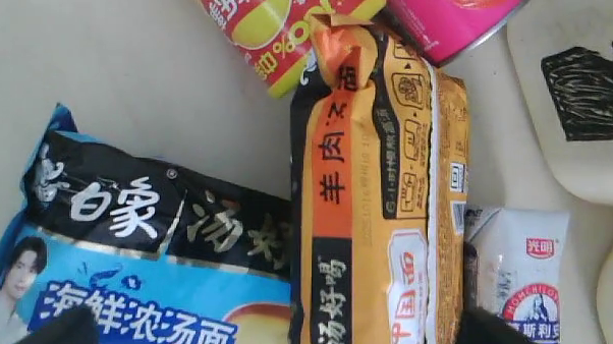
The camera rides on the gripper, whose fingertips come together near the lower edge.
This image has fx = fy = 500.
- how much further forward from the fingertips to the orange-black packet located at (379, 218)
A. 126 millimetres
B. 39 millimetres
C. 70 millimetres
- C
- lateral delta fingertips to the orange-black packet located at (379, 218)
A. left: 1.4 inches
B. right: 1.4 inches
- B
